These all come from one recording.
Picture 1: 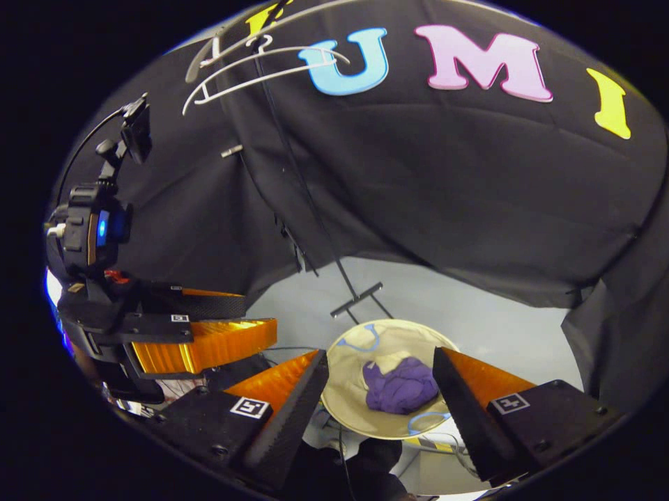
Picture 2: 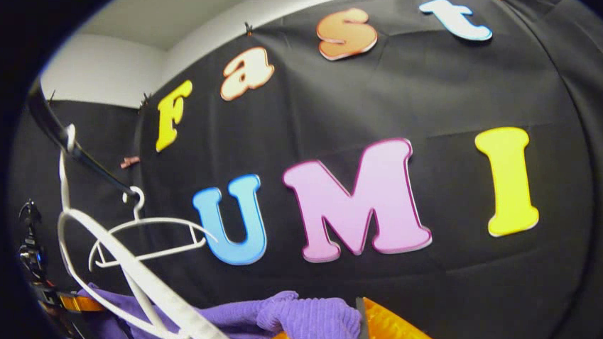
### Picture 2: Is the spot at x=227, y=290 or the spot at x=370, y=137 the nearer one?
the spot at x=370, y=137

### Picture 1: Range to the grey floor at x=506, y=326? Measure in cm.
76.4 cm

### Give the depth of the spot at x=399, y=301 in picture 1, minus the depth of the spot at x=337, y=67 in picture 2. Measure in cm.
43.9 cm

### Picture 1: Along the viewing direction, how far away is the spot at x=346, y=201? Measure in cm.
96.8 cm

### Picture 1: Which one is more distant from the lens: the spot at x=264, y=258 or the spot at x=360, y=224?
the spot at x=264, y=258

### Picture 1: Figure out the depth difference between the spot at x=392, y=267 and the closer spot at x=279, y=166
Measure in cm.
21.8 cm

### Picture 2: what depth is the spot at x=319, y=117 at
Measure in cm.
58.1 cm

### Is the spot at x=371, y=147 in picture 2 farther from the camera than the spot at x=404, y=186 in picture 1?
no

